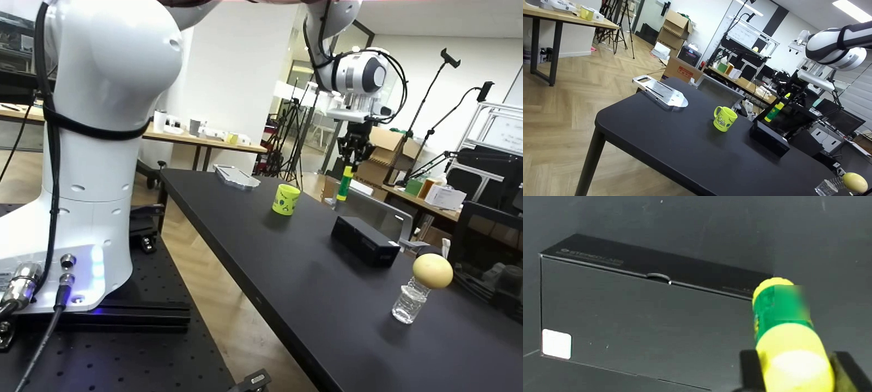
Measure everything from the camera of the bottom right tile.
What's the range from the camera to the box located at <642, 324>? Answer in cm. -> Roughly 36.2 cm.
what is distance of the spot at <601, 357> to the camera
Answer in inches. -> Roughly 15.0 in.
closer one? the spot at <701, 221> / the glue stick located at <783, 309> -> The glue stick located at <783, 309>.
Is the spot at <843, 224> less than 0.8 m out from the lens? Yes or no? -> Yes.
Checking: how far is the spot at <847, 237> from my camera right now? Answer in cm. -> Roughly 38.7 cm.
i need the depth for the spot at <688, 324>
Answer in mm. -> Roughly 356 mm.
